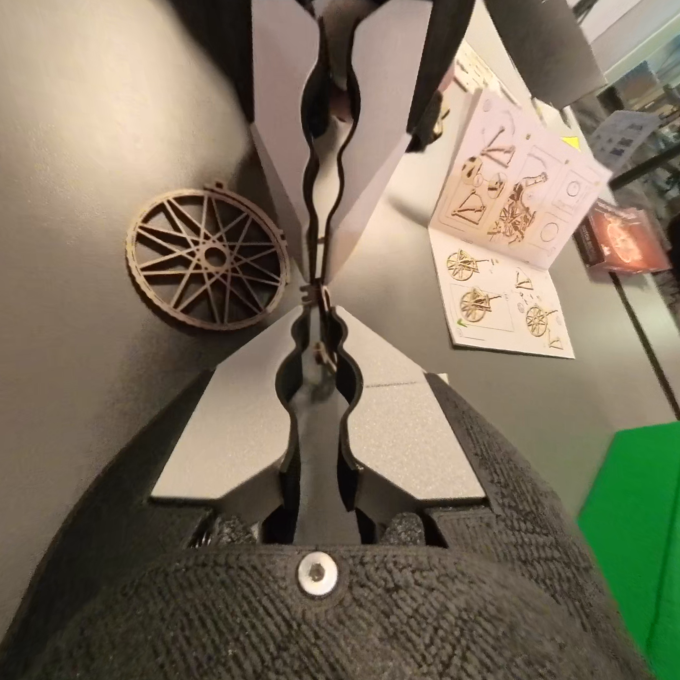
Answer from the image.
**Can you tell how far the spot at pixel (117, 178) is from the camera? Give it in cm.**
It's 13.1 cm away.

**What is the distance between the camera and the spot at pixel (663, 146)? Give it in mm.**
Roughly 5307 mm from the viewpoint.

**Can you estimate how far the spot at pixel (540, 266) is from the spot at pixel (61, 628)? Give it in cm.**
That's roughly 37.6 cm.

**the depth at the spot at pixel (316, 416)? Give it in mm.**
Looks like 151 mm.

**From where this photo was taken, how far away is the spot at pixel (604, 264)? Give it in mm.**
Around 393 mm.

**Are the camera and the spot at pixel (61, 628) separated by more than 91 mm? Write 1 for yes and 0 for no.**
0

